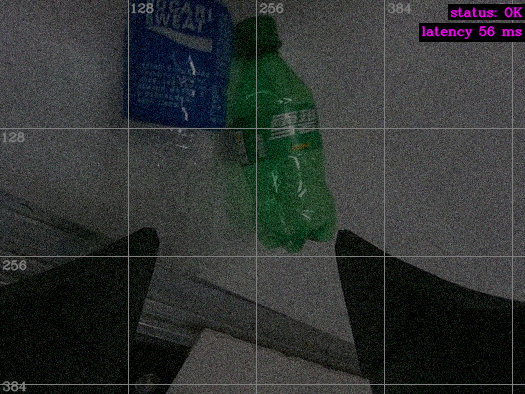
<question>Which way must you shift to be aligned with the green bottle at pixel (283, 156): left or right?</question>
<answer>I'd say right.</answer>
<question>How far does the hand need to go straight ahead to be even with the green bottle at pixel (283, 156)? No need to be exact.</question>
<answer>That'd be 8 centimeters.</answer>
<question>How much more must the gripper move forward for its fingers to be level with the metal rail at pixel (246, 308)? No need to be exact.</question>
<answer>3 centimeters along the approach axis.</answer>
